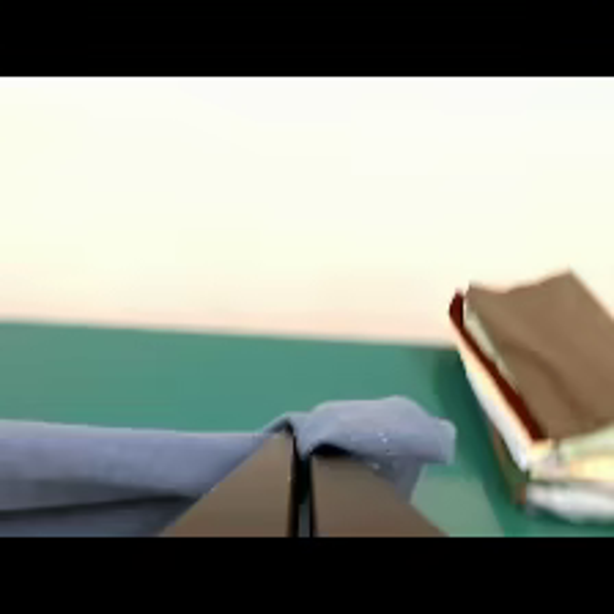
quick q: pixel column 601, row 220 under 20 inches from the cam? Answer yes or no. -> No
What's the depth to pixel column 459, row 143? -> 25.7 inches
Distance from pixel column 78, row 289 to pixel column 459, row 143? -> 17.6 inches
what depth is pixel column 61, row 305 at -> 28.9 inches
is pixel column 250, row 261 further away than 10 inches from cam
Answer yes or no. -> Yes
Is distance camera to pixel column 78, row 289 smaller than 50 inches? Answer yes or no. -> Yes
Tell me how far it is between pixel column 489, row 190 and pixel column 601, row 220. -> 5.5 inches
